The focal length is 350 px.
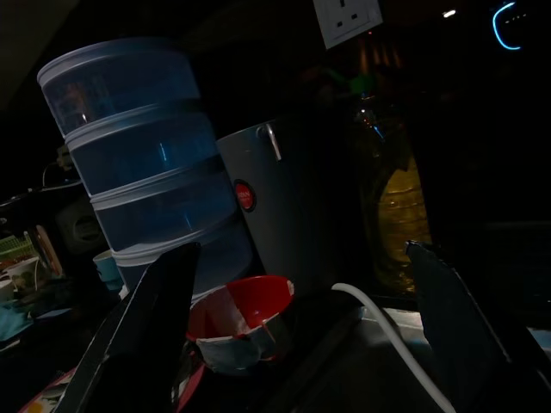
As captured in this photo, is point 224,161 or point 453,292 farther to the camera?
point 224,161

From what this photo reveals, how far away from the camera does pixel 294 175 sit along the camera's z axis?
1.472ft

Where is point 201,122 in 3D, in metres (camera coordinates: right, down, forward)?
(-0.127, -0.133, 0.596)

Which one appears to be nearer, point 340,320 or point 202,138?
point 340,320

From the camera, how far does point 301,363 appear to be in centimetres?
37.8

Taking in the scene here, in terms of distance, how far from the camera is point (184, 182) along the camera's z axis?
1.768ft

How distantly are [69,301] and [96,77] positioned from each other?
53.7 cm

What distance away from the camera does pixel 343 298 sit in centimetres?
46.2

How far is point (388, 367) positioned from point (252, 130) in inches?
12.67

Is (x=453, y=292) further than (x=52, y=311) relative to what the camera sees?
No

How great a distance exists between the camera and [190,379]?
35.5 centimetres

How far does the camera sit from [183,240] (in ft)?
1.764

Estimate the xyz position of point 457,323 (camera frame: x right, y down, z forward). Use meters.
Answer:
(0.042, 0.028, 0.078)

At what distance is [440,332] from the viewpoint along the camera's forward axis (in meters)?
0.086

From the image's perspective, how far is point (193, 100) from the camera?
0.573 m

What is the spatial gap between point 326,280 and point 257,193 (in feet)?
0.511

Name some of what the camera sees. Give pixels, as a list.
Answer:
- red bowl [245, 327]

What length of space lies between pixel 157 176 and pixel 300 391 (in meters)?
0.351
